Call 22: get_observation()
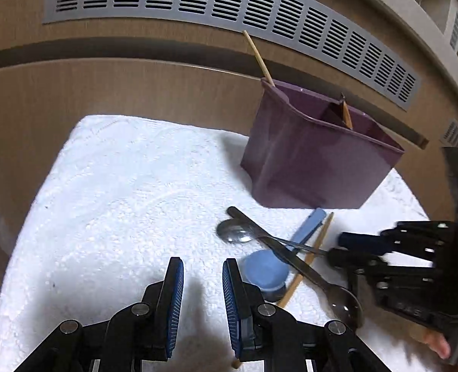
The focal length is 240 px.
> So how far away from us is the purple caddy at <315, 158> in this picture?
20.1 centimeters.
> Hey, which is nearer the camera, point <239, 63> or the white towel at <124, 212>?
The white towel at <124, 212>.
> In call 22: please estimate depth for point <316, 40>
25.2 centimeters.
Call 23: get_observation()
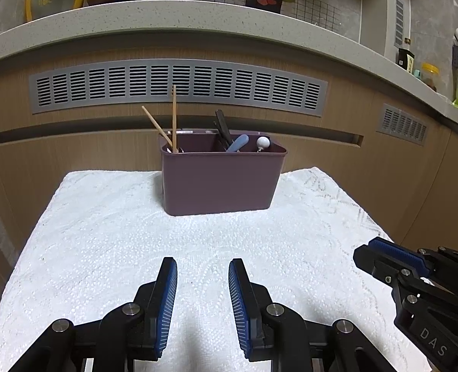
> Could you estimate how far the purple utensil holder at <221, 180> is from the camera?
34.0 centimeters.
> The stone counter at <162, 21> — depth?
29.7 centimeters.
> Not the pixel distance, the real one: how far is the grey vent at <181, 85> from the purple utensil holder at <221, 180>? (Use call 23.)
18.8 centimeters.
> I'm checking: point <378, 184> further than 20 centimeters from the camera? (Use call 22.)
Yes.
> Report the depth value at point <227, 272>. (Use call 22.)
10.7 centimeters.
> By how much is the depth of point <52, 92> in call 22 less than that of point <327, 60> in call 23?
17.3 centimeters.
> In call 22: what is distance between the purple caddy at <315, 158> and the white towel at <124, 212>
16.9 centimeters.
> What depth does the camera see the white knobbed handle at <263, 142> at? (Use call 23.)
38.3 centimeters.
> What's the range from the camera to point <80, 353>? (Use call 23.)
5.4 centimeters.
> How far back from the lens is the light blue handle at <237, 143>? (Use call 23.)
35.4 centimeters.
